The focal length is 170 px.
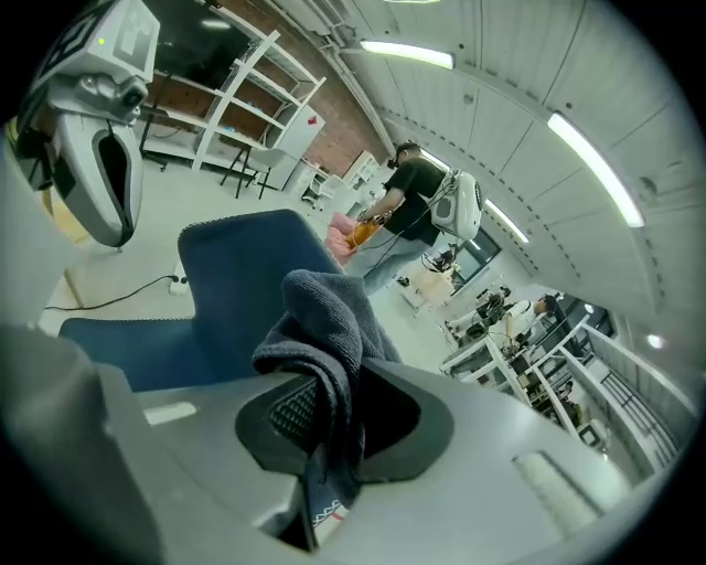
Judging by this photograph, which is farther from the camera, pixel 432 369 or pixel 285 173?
pixel 285 173

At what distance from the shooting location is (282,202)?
2.58 m

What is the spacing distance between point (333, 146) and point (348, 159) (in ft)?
2.30

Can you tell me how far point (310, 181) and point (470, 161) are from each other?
321.3 centimetres

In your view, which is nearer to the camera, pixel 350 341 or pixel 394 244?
pixel 350 341

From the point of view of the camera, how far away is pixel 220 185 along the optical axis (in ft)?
5.32

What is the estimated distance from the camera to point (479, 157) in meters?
2.12

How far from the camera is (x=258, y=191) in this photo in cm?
226.3

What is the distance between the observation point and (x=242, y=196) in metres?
1.81

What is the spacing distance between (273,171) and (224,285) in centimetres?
309.7

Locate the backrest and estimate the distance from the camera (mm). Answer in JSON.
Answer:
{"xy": [249, 276], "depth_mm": 192}

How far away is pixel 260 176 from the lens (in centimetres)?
238.0

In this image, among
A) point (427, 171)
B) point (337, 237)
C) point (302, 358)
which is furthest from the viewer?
point (337, 237)

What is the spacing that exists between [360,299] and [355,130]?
15.563 feet

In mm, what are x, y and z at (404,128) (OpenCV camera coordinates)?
(1152, -3234, 2817)

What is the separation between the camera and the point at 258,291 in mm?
184

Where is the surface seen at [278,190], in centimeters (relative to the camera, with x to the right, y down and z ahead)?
(-140.4, -167.9, 286.0)

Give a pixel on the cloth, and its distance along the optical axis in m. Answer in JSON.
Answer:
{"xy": [327, 330], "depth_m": 0.096}

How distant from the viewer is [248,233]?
0.21m
